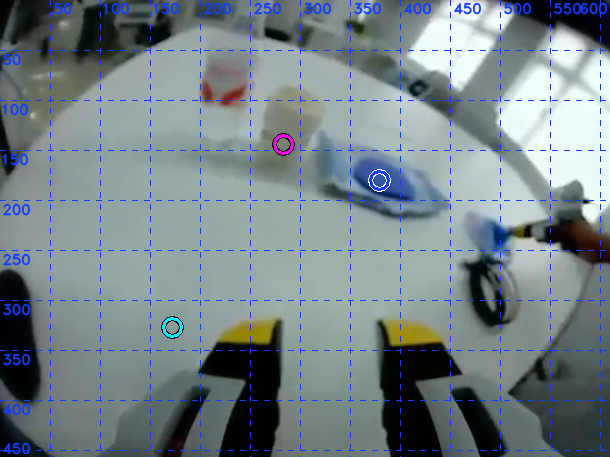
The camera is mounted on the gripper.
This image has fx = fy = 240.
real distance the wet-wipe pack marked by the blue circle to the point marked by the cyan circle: 29.7 centimeters
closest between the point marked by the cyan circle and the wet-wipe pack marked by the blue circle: the point marked by the cyan circle
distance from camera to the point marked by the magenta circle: 25.0 centimeters
